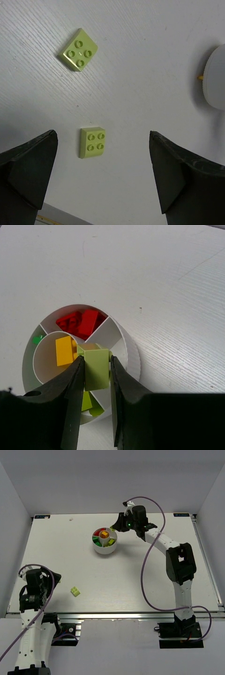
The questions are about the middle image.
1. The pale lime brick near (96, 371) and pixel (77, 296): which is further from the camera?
pixel (77, 296)
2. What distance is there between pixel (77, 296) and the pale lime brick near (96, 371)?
24.9cm
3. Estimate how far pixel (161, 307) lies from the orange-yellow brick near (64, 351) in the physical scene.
17.1cm
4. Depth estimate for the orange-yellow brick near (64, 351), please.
19.9cm
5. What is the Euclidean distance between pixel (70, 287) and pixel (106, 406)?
26.2cm
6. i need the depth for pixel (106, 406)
19.0cm
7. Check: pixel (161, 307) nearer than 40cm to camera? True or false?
true
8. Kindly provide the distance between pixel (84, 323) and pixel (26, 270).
30.6cm
